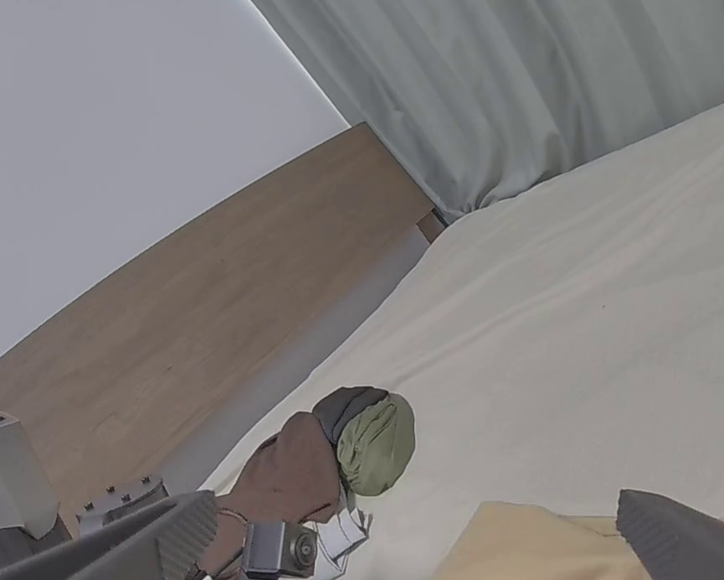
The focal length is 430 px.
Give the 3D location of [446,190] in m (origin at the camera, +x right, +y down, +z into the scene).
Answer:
(0.283, -0.336, 1.431)

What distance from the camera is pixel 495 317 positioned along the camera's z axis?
64.7 centimetres

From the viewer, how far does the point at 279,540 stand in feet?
0.725

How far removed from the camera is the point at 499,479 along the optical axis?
0.369 meters

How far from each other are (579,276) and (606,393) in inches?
10.31

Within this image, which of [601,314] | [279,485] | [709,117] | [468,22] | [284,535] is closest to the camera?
[284,535]

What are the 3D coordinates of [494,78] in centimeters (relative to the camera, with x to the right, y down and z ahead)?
(35.9, -59.1, 109.9)

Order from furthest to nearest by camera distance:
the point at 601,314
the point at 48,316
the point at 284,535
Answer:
1. the point at 48,316
2. the point at 601,314
3. the point at 284,535

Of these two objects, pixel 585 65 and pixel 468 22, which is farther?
pixel 468 22

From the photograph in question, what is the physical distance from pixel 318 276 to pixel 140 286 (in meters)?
0.464

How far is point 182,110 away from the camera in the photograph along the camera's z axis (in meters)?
1.189

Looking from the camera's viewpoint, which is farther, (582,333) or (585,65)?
(585,65)

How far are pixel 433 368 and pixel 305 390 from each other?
39.0 centimetres

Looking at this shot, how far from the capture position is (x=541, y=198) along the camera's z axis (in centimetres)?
105.4

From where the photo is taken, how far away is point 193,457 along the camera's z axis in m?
0.928

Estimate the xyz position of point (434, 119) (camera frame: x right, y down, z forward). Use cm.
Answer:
(22.4, -54.0, 130.6)

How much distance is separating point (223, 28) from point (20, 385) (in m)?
1.230

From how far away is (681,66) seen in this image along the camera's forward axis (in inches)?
30.42

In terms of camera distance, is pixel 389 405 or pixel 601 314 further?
pixel 389 405

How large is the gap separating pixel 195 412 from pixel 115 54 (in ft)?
3.419

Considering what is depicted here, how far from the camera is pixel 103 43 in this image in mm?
1100

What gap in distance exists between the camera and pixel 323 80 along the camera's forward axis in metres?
1.424

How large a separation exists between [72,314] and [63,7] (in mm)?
954
